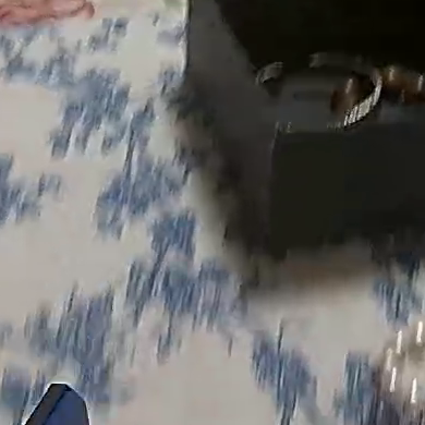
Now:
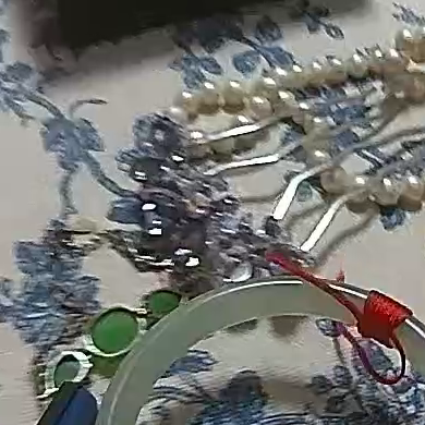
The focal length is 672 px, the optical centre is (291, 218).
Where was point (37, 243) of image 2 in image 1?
out of view
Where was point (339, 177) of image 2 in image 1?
out of view
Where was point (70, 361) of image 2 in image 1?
out of view
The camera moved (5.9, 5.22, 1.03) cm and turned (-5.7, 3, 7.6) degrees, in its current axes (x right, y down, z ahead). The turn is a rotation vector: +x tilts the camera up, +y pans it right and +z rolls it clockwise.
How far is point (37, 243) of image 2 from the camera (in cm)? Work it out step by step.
In image 1: out of view, so can't triangulate
Estimated depth: about 17.0 cm
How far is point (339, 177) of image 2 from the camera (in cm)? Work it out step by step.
In image 1: out of view, so can't triangulate
Estimated depth: about 19.2 cm
